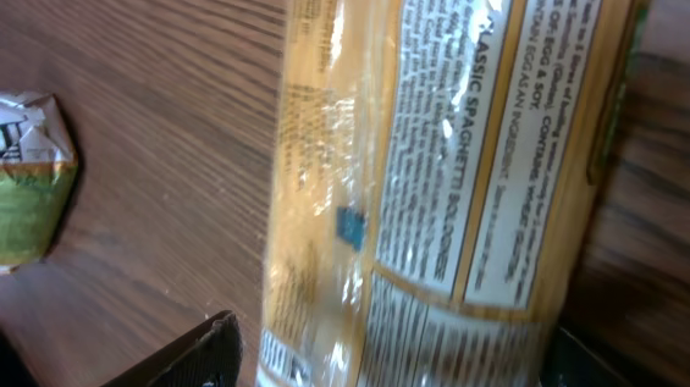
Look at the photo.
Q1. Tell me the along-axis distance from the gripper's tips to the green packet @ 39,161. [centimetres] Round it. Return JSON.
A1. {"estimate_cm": 12}

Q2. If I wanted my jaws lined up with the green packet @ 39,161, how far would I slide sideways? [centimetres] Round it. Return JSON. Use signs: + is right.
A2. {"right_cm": -19}

